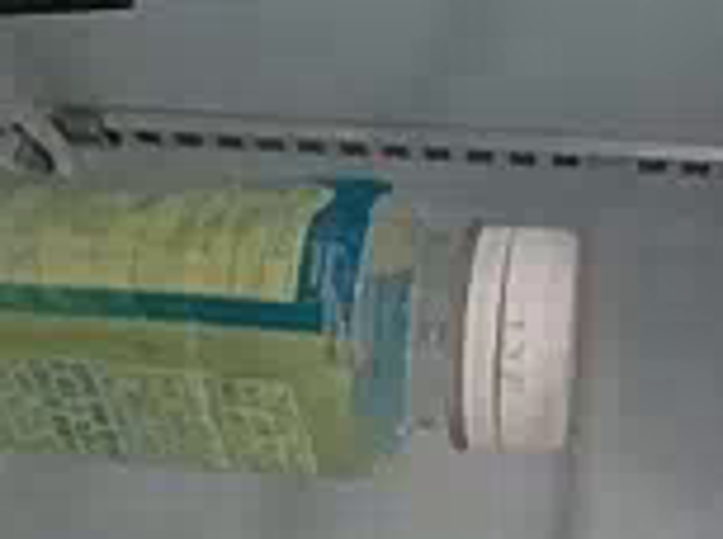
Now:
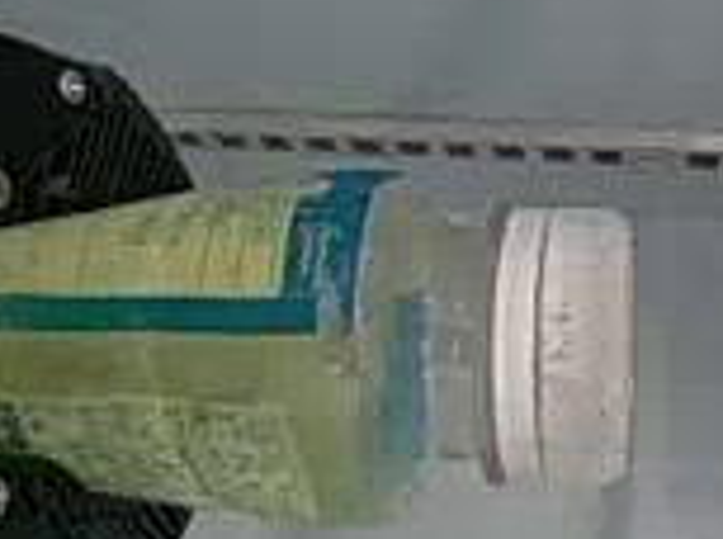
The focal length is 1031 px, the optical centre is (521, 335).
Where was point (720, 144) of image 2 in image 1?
[666, 152]
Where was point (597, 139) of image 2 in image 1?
[559, 146]
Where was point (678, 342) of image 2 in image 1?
[627, 325]
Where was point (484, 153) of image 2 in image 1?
[458, 156]
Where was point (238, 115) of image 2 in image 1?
[237, 118]
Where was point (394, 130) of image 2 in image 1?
[378, 134]
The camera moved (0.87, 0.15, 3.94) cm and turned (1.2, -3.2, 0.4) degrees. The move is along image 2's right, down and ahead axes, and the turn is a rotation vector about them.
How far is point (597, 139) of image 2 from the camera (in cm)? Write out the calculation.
Same point in image 1: (559, 146)
Lens distortion: small
With the camera's turn undone = (559, 146) rotated by (-1.2, 3.2, -0.4) degrees = (615, 167)
Parallax in y = 167 − 139 = 28 px
Pixels from centre = 167 − 335 = -168 px
Depth = (focal length × move down − pixels from centre × move ahead) ÷ parallax = (1031 × 0.15 − (-168) × 3.94) ÷ 28 = (154.65 − (-661.92)) ÷ 28 = 816.57 ÷ 28 = 29.2 cm
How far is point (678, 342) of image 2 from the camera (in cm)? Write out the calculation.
Same point in image 1: (627, 325)
Lens distortion: small
With the camera's turn undone = (627, 325) rotated by (-1.2, 3.2, -0.4) degrees = (686, 346)
Parallax in x = 686 − 678 = 8 px, too small to triangulate
Depth by eye ≈ 31.4 cm
